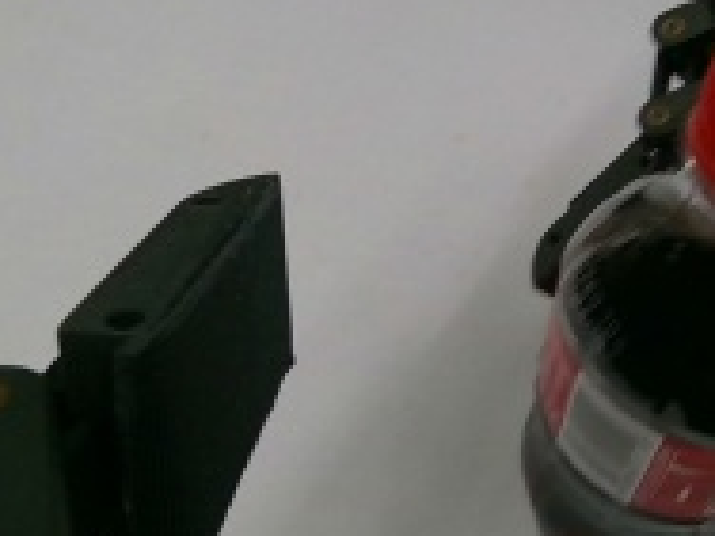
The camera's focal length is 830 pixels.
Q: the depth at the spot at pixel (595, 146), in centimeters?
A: It's roughly 37.6 centimeters from the lens.
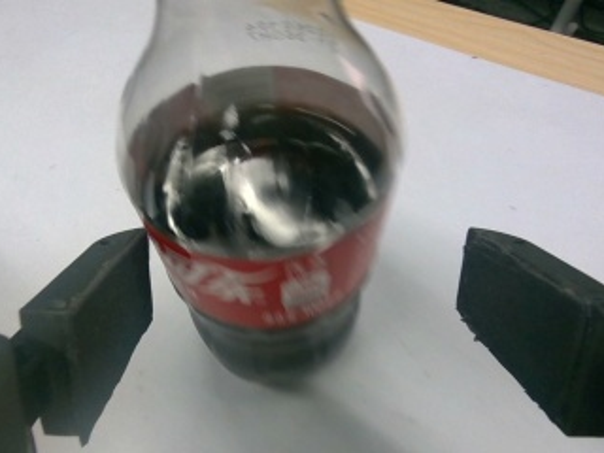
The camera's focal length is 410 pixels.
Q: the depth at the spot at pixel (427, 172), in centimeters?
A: It's roughly 22.6 centimeters from the lens.
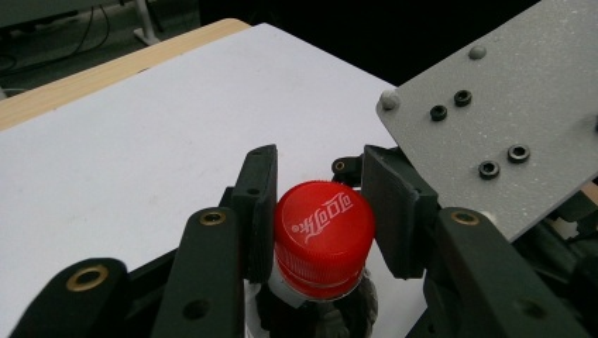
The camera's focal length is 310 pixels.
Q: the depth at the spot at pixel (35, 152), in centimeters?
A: It's roughly 35.0 centimeters from the lens.
